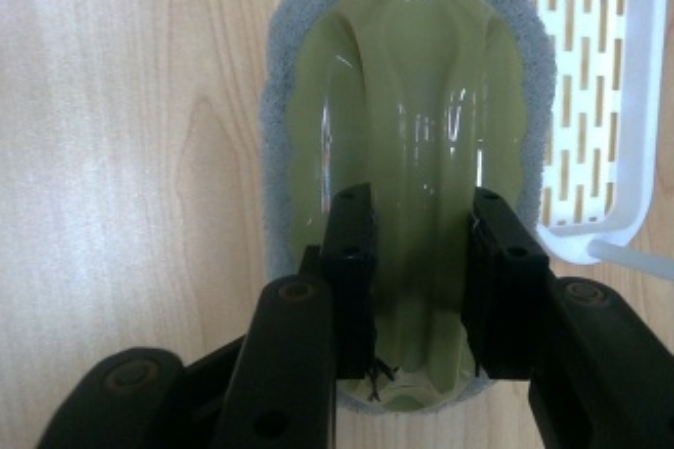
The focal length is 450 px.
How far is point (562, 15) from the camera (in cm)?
18.4
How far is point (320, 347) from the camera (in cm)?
6.0
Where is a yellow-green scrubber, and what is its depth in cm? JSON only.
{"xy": [408, 95], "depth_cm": 8.6}
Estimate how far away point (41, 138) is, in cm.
14.6
